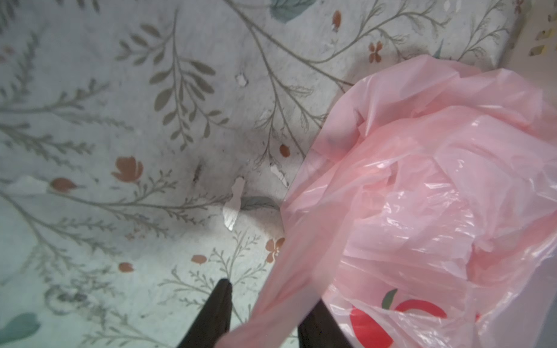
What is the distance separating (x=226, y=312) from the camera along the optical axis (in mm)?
86

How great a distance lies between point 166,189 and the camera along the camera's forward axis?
96 millimetres

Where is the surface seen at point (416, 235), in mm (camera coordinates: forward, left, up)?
(130, -85, -36)

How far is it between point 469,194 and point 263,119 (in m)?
0.127

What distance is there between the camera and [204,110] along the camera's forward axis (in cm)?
9.3

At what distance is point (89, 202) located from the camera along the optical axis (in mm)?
86

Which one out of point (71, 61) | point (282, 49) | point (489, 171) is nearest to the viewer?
point (71, 61)

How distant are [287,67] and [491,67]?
167 mm

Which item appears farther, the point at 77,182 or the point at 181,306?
the point at 181,306

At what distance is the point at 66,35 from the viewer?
0.227 feet

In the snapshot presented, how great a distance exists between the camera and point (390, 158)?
0.111 m

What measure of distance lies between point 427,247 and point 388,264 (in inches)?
1.02

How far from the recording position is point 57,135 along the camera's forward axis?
2.97 inches

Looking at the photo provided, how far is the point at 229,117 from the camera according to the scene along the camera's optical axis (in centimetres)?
9.9

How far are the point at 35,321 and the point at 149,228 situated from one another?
0.066m

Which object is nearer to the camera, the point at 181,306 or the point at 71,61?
the point at 71,61

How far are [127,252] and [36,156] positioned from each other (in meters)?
0.053

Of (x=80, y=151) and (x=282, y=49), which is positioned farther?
(x=282, y=49)

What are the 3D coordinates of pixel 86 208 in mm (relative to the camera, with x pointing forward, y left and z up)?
(86, 86, -14)

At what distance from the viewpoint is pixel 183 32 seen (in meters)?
0.082

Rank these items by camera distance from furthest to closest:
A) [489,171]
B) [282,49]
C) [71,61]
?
[489,171], [282,49], [71,61]

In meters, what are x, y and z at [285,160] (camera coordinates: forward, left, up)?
(0.116, -0.003, 0.007)

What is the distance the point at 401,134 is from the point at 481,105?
6.2 cm
